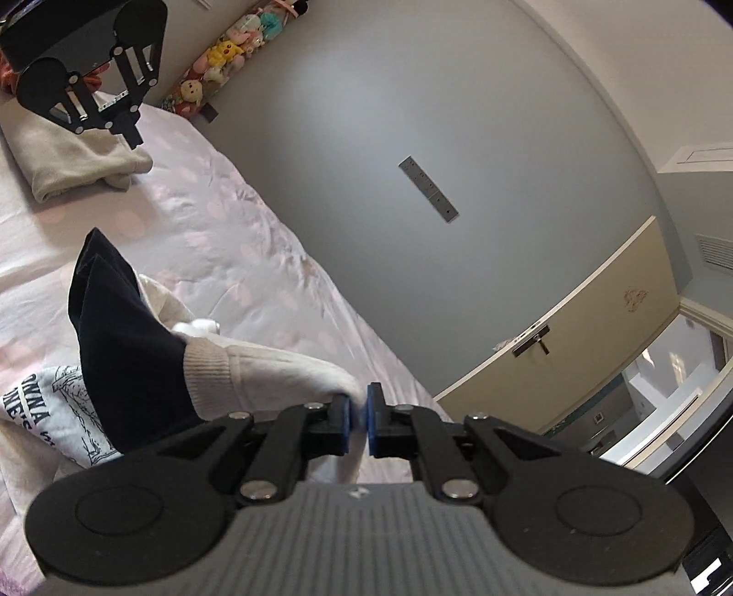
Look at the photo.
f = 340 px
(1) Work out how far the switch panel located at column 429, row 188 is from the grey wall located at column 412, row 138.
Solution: 0.31 meters.
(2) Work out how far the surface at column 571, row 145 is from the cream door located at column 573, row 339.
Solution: 1.16 meters.
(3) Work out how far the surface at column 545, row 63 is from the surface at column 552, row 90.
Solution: 0.19 meters.
